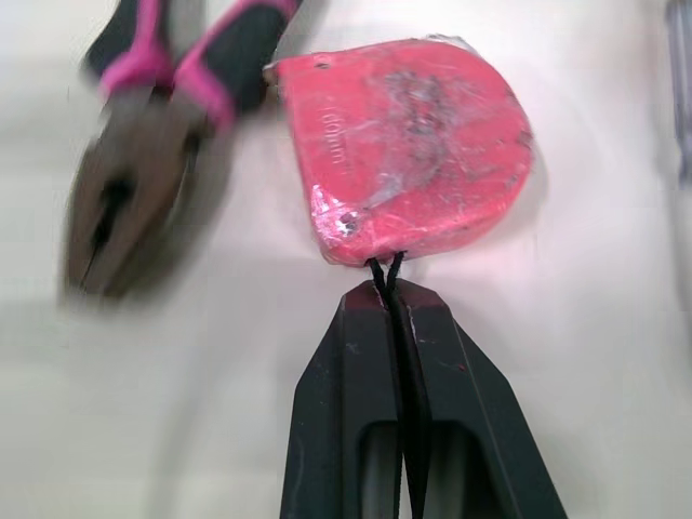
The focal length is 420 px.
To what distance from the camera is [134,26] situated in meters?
0.122

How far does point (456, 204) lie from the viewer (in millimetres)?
95

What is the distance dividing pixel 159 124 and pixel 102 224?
0.030 meters

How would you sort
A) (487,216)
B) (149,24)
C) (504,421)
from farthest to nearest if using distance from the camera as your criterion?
(149,24)
(487,216)
(504,421)

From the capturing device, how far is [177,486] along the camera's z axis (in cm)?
11.0

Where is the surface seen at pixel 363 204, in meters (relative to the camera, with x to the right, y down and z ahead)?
(0.003, -0.012, 0.093)

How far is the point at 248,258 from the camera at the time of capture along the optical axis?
125mm

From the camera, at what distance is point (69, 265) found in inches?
4.07

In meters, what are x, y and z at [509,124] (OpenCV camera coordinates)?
(0.040, -0.033, 0.103)

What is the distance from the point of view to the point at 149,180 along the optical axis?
108mm

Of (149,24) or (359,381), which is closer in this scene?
(359,381)

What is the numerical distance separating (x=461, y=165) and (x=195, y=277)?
8.0 centimetres

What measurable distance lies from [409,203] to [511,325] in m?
0.051

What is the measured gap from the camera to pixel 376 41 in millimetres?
143

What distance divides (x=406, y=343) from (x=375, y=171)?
0.042 metres

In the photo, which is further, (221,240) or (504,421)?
(221,240)

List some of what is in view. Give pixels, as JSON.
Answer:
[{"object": "thin black cord", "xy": [384, 269]}]

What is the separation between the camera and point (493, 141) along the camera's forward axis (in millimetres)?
101
